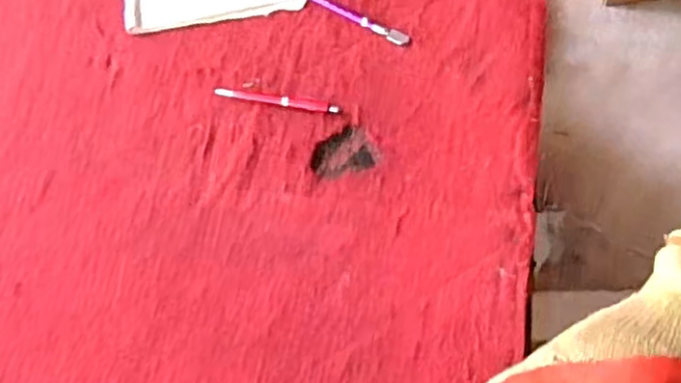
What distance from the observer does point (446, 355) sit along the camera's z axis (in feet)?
2.06

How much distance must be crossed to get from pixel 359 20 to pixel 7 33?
1.420 feet

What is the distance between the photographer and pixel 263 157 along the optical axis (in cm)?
75.6

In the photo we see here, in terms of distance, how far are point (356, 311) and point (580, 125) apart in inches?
41.13

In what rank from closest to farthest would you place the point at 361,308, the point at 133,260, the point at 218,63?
the point at 361,308 < the point at 133,260 < the point at 218,63

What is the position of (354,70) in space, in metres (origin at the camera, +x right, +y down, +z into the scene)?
(0.018, -0.138, 0.764)

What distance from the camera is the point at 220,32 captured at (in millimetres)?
839

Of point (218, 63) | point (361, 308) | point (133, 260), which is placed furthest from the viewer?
point (218, 63)

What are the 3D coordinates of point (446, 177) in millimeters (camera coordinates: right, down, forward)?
(112, -14, 692)

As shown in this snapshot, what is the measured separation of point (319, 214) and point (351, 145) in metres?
0.08

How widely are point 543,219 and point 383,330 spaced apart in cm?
93.9

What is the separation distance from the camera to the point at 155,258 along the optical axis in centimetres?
73.8

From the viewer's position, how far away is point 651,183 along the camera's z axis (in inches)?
57.93

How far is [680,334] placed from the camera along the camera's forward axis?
341 millimetres

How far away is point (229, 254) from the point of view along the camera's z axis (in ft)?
2.37

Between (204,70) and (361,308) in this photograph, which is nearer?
(361,308)

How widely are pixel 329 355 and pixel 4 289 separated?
0.35 meters

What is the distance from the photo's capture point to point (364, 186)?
2.343 ft

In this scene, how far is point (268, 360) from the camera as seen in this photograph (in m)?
0.67

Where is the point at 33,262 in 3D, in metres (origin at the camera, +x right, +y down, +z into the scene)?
(-0.307, 0.069, 0.776)

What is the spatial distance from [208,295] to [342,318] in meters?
0.14

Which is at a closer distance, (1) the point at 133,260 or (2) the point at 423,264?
(2) the point at 423,264
